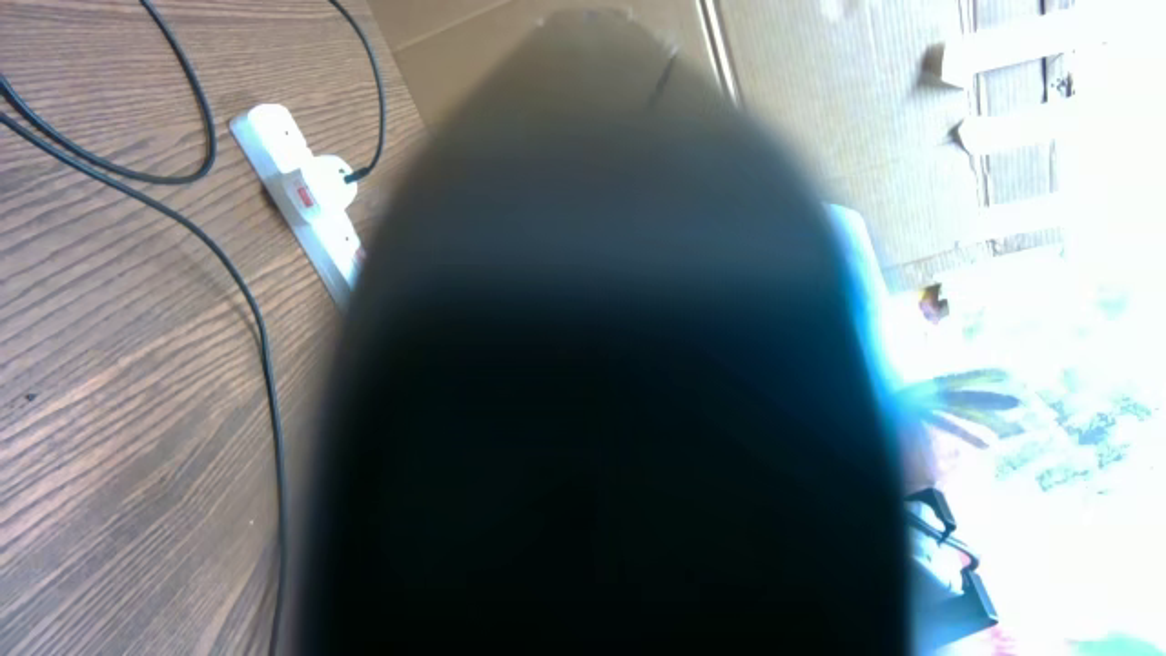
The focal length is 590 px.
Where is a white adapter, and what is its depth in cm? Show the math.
Pixel: (301, 175)
Opposite edges: (284, 215), (345, 178)
Apparent span = sqrt((345 - 284)^2 + (215 - 178)^2) = 71 px
Actual span ≈ 6.4 cm
Distance = focal length * actual span / apparent span = 590 * 6.4 / 71 = 53.2 cm
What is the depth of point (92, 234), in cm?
36.7
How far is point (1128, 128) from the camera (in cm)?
81.4
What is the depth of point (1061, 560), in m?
1.199
